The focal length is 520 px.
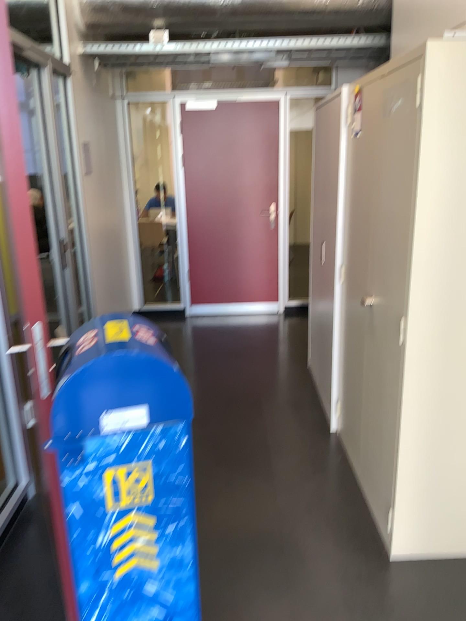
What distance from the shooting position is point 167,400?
141 centimetres

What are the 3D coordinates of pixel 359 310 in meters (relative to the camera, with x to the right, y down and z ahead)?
(0.60, 0.03, 2.44)

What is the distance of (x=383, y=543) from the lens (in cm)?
207

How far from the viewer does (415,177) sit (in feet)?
5.58

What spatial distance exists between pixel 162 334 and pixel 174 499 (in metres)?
3.36

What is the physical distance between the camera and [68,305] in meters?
3.35

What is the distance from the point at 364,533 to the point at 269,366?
1.97 metres

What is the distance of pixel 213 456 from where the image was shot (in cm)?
287

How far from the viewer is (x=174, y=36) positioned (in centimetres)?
371

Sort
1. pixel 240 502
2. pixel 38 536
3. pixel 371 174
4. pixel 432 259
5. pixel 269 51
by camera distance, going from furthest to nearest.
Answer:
pixel 269 51
pixel 240 502
pixel 38 536
pixel 371 174
pixel 432 259

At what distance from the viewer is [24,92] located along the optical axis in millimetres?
2826

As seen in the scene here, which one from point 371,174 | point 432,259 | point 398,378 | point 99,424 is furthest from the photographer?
point 371,174

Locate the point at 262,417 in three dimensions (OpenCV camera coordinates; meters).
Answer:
(0.19, 0.73, 3.30)

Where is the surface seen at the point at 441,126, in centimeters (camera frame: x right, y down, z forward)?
(65, -55, 159)

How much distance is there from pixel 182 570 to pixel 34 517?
1.16m

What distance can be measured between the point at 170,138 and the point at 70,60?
0.84 m

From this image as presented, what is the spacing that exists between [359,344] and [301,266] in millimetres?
2040

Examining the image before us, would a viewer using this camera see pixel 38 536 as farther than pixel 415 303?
Yes

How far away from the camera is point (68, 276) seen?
3.33 m

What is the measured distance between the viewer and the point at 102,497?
1429 mm

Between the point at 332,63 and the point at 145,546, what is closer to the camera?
the point at 145,546

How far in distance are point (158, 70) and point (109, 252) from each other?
1509 millimetres

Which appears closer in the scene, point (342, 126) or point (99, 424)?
point (99, 424)
